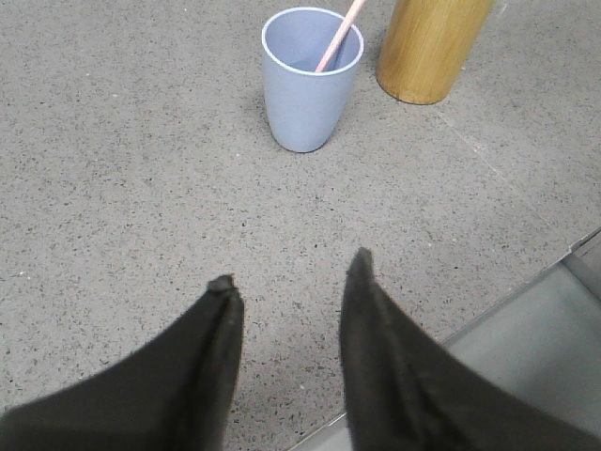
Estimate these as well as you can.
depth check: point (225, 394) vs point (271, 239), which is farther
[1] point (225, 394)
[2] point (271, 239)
2
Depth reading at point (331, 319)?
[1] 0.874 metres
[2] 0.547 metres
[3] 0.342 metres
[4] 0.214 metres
3
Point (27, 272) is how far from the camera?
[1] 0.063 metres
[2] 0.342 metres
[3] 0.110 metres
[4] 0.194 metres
2
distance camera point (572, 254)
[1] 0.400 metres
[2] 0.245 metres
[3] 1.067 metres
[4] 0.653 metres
1
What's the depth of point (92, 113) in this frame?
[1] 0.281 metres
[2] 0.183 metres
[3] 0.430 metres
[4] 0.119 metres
3
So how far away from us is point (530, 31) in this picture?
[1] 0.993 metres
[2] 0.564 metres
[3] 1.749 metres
2
